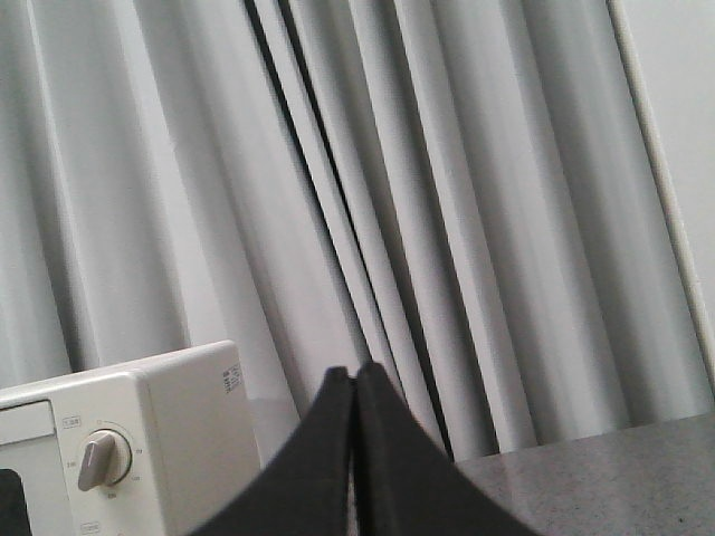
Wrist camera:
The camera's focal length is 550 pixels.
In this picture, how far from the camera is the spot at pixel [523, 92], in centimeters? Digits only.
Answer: 70.9
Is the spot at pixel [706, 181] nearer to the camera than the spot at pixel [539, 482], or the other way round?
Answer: spot at pixel [539, 482]
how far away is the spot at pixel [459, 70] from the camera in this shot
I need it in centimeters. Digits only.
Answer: 75.3
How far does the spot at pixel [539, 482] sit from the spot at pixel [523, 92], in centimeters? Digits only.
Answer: 46.4
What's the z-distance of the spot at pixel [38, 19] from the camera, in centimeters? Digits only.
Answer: 75.4
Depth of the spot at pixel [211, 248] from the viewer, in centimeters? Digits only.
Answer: 72.2
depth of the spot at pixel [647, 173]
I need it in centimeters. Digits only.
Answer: 70.7
